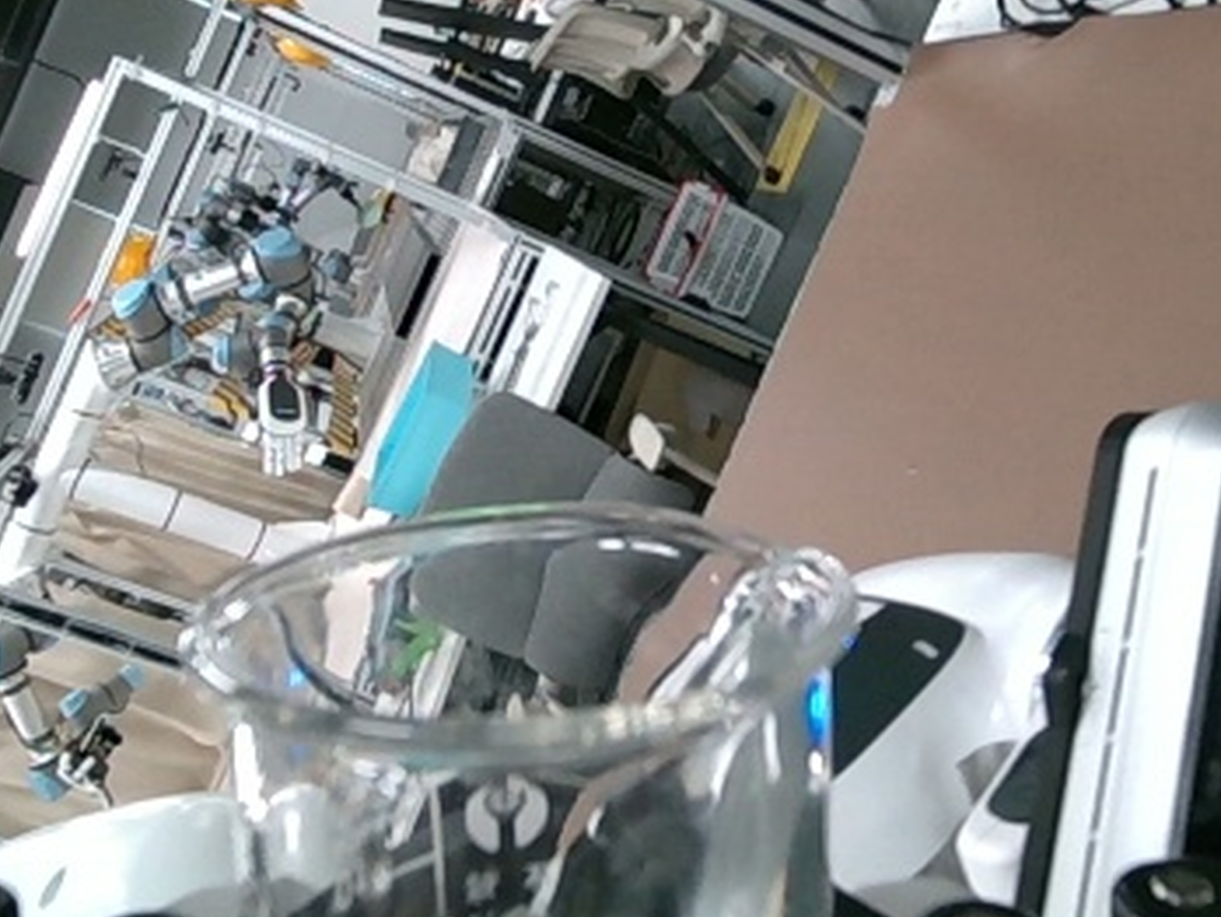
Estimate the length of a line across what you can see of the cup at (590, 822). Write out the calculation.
Real span: about 4.2 cm
Edge pixels: (246, 822), (823, 822)
Span in pixels = 823 - 246 = 577 px
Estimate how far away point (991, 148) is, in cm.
115.7
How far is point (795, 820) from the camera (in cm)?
9.9
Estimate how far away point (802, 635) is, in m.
0.105
